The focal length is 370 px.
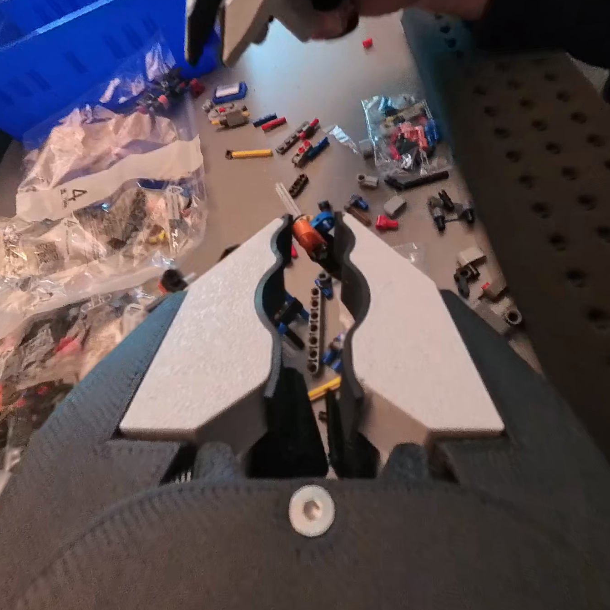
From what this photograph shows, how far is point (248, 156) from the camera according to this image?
1.039 ft

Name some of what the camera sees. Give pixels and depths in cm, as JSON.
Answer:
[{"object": "dark perforated board", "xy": [587, 221], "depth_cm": 18.7}, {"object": "blue bin", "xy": [68, 46], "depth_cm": 34.1}, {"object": "grey holed beam", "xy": [315, 330], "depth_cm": 23.5}, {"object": "small bag", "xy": [403, 131], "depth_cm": 27.0}, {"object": "grey table", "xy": [304, 84], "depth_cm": 33.7}]

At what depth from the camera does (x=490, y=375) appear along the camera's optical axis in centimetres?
7.4

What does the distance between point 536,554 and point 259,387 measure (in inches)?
1.84

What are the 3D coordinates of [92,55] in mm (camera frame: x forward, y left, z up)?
(354, 221, 261)

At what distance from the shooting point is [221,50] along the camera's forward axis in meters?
0.168

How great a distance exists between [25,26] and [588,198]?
2.293 ft

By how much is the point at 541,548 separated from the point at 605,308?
16.8 centimetres

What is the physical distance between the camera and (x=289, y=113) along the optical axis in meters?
0.326

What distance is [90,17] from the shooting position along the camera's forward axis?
320mm

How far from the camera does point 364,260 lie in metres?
0.104

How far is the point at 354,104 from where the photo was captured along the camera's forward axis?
303 mm

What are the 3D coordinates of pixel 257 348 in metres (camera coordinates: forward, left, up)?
(0.080, 0.010, -0.008)

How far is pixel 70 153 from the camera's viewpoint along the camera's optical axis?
359 millimetres

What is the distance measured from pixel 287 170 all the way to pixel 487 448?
0.275 metres
